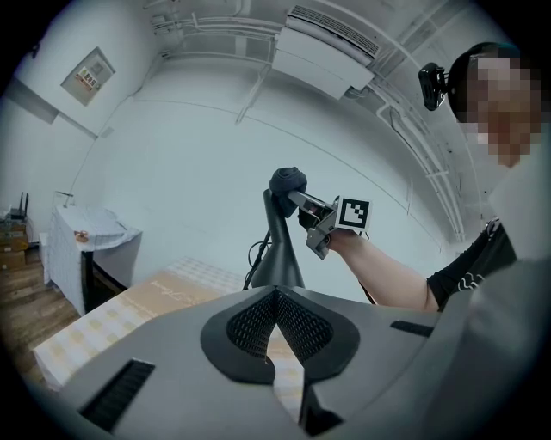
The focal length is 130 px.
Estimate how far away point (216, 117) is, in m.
1.04
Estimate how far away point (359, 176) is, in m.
1.32
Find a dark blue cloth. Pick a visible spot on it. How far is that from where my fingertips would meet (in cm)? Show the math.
Where the fingertips would meet: pixel (283, 280), depth ≈ 11.0 cm
Dark blue cloth: pixel (286, 179), depth ≈ 30.8 cm
Forward = object depth − fingertip depth = 30.8 − 11.0 = 19.8 cm
Right of the fingertips ≈ 2.0 cm
Down from the fingertips ≈ -15.5 cm
Straight-line distance = √(forward² + right² + down²) = √(19.8² + 2.0² + (-15.5)²) = 25.2 cm
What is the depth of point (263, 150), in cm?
112.0
